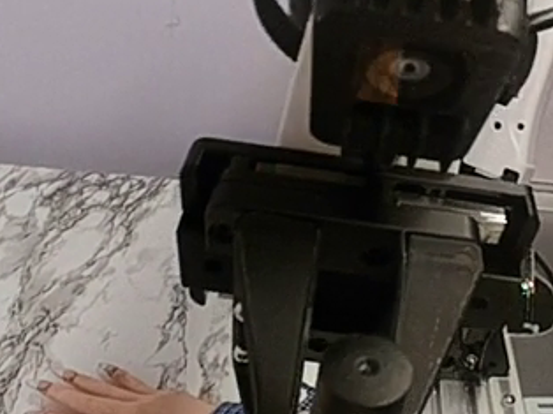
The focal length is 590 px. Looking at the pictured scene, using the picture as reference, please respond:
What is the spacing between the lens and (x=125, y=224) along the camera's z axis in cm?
62.8

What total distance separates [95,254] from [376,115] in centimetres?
52.1

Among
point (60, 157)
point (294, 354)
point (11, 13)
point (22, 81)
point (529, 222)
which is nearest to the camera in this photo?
point (294, 354)

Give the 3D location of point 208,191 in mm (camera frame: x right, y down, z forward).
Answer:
(-19, -4, 166)

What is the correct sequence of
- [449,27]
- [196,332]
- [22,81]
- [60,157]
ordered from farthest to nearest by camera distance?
[60,157] > [22,81] > [196,332] > [449,27]

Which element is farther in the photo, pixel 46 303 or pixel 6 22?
pixel 6 22

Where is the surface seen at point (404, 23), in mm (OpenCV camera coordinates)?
(20, -28, 88)

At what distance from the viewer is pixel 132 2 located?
642 millimetres

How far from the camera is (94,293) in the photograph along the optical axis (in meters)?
0.542

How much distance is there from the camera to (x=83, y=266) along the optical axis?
572 mm

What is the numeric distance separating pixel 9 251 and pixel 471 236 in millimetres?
556

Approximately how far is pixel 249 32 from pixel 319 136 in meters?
0.551

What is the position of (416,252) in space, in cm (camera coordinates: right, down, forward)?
(3.3, 1.1, 13.9)

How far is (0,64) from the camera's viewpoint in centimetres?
70.8

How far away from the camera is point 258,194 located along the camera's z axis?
0.500ft

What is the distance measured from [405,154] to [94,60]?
638mm

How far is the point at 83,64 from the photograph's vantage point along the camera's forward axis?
0.694 metres

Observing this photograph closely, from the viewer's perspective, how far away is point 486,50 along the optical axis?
90mm

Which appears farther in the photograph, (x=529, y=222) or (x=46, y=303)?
(x=46, y=303)

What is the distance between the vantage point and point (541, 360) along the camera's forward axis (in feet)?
1.572

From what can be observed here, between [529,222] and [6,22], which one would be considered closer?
[529,222]

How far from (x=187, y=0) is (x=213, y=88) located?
0.110m
